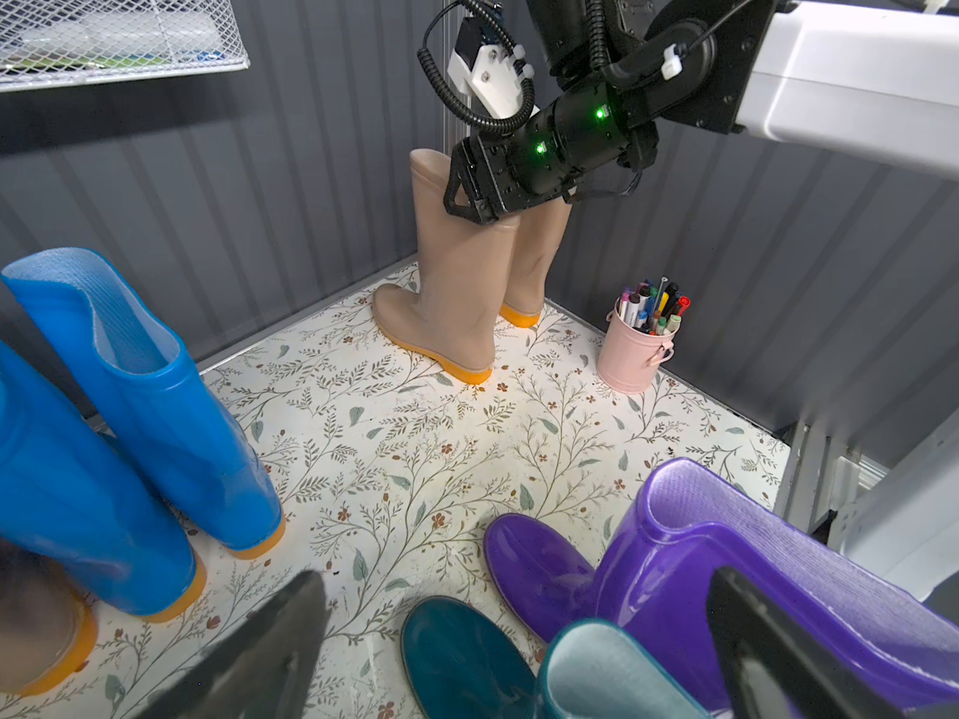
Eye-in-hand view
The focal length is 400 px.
**left/right distance from the fingertips to the bright blue rubber rain boot at pixel (204, 460)
Use cm. Return JSON. Positive means right.**
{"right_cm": -22.7}

**how far sideways is the dark teal rain boot at pixel (472, 677) from the tool tip
Use cm. Return JSON. Use signs: + is right.**
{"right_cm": -3.3}

**Estimate how much forward motion is left before the fingertips draw even with the bright blue rubber rain boot at pixel (204, 460). Use cm. Return JSON.**
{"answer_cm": 17.0}

**how far in front of the tool tip is the dark teal rain boot at pixel (472, 677), along the approach
Use cm. Return JSON.**
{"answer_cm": 11.9}

**In the picture from the camera on the wrist, what's the up/down difference between the dark teal rain boot at pixel (472, 677) and the gripper's direction line, in cm? Return JSON. Positive means down.**
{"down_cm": 27.6}

